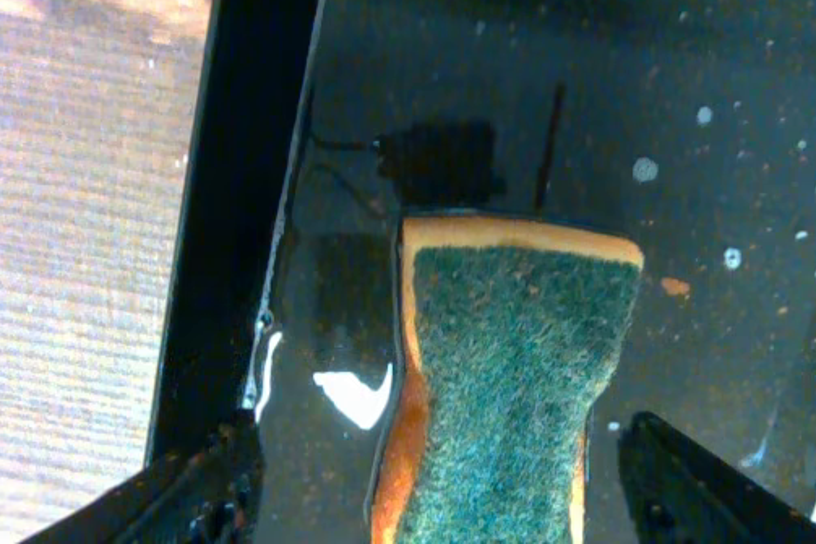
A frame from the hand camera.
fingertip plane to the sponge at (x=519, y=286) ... 27 mm.
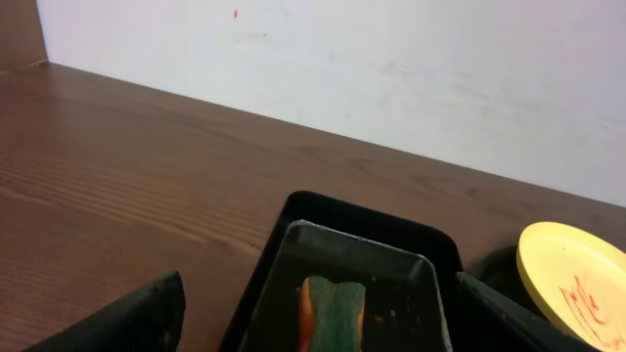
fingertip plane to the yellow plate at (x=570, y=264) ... 223 mm.
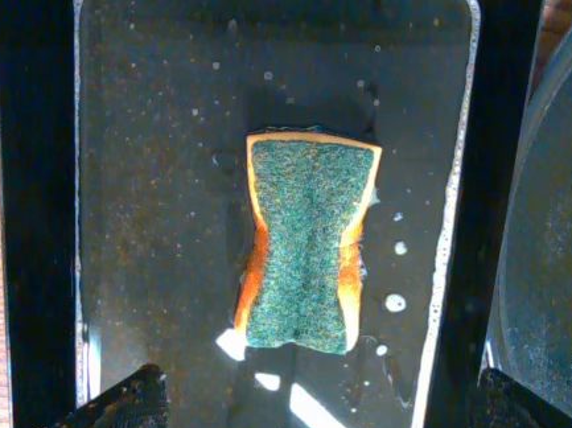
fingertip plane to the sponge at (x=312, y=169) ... 90 mm.
